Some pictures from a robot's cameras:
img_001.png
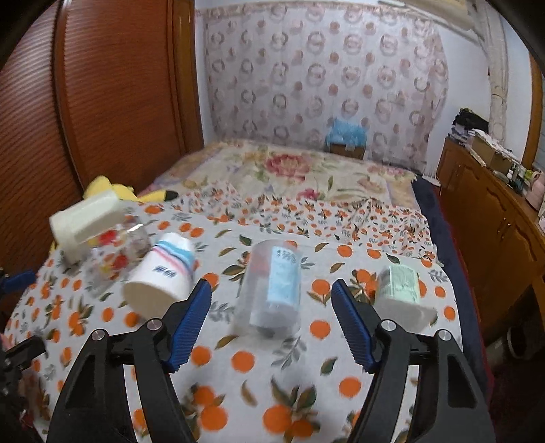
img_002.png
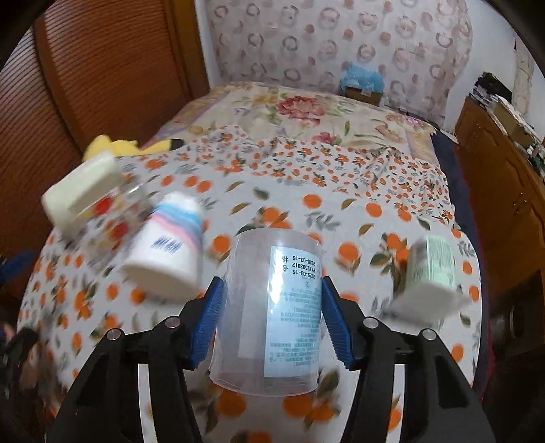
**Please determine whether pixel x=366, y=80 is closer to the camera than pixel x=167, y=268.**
No

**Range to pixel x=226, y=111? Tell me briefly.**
Somewhere near 89.7cm.

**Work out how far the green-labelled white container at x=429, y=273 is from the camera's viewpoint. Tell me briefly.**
Around 12.4cm.

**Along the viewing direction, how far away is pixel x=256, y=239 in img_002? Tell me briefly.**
Estimated at 10.7cm.

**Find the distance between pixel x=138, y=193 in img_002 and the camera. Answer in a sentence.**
I'd estimate 20.4cm.

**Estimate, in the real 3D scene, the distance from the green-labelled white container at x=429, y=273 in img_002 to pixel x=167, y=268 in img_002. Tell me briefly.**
Around 19.4cm, point to point.

